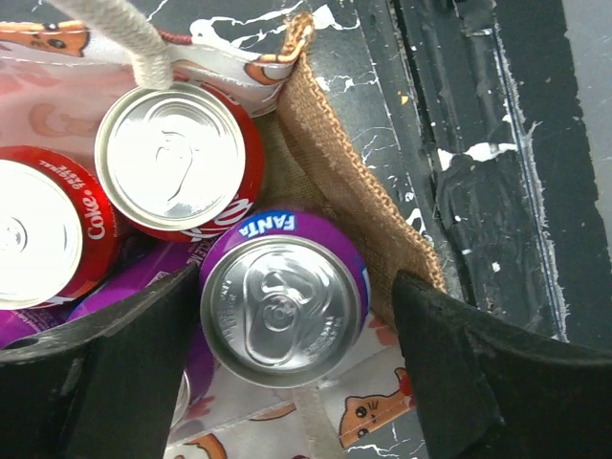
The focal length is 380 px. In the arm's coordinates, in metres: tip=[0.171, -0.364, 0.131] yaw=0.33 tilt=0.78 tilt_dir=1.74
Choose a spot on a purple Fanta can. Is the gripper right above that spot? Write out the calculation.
Purple Fanta can: at (284, 311)
Going straight down, the gripper lands at: (294, 279)
Error right in the picture ≈ -0.007 m
Error up in the picture ≈ -0.005 m
Picture right, in the arm's axes = (cos(yaw), sin(yaw)) = (cos(0.33), sin(0.33)) = (0.946, 0.324)
Picture up, in the arm's axes = (-sin(yaw), cos(yaw)) = (-0.324, 0.946)
Move = error right × picture right + error up × picture up = -0.007 × (0.946, 0.324) + (-0.005) × (-0.324, 0.946) = (-0.005, -0.007) m
Target = tip + move = (0.171, -0.364) + (-0.005, -0.007) = (0.166, -0.371) m
Length of the move = √((-0.005)² + (-0.007)²) = 0.009 m
Lined up (within 0.02 m)? 0.009 < 0.02, so yes
